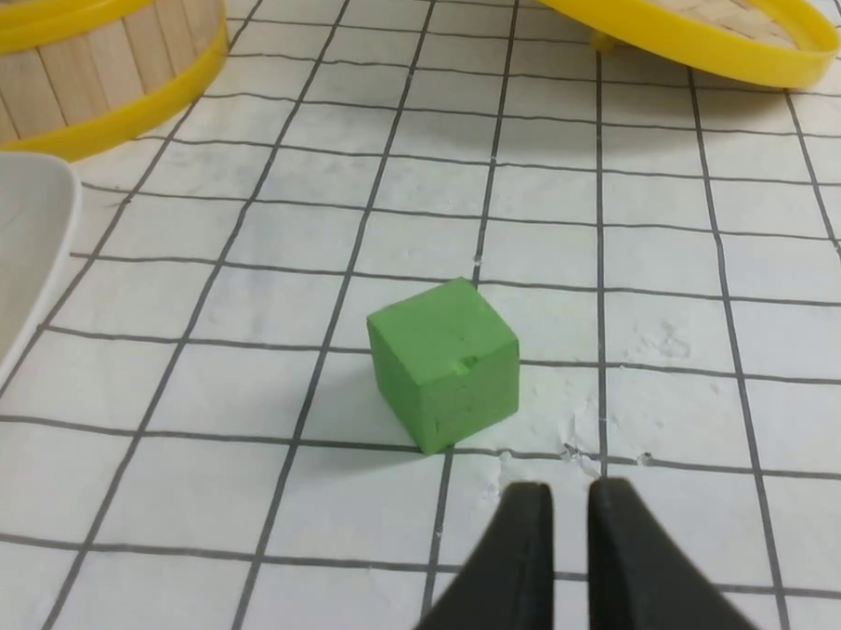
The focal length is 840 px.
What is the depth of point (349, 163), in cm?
37.4
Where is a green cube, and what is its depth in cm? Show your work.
Pixel: (443, 339)
Endpoints: (414, 297), (481, 430)
Span in pixels = sqrt((481 - 414)^2 + (430 - 297)^2) = 149 px
True span ≈ 4.7 cm
Distance from the camera = focal length * true span / span in pixels = 840 * 4.7 / 149 = 26.5 cm
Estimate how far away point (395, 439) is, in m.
0.265
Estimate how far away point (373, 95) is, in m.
0.416
